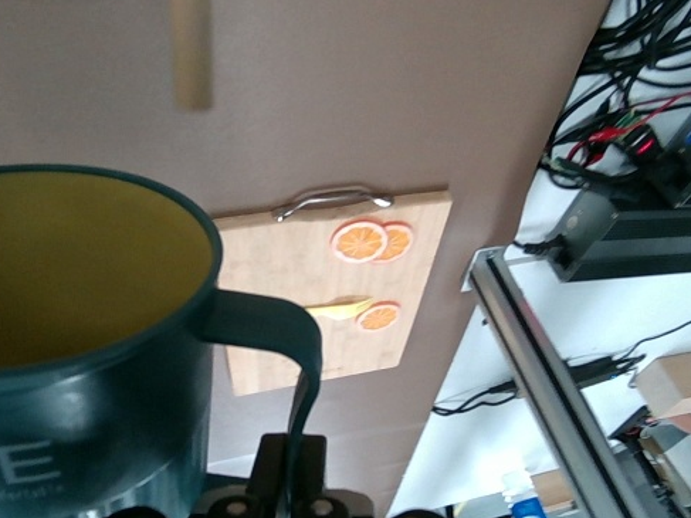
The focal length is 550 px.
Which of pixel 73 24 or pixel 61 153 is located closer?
pixel 73 24

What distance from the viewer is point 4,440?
88 millimetres

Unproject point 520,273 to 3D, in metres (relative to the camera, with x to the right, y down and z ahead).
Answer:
(0.230, 0.019, 0.735)

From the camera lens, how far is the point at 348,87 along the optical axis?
17.32 inches

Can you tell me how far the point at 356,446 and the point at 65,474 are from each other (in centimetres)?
101.0

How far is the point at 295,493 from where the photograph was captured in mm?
126

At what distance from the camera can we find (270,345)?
4.77 inches

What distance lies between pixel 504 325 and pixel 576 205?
6.48 inches

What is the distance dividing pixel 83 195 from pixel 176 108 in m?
0.303

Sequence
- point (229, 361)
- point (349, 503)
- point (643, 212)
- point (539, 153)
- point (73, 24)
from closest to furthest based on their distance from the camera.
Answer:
point (349, 503)
point (73, 24)
point (539, 153)
point (643, 212)
point (229, 361)

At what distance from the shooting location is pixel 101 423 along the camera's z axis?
9.6 cm

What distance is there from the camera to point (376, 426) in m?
0.998

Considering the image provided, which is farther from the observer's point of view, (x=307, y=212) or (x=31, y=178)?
(x=307, y=212)

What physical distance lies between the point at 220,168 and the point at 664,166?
1.534 feet

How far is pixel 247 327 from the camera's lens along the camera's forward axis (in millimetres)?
121

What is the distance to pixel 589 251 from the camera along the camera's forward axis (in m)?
0.635

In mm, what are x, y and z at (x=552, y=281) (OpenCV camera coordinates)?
(289, 32, 776)

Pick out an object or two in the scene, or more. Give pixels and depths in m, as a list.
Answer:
- cup (37,358): 0.094 m
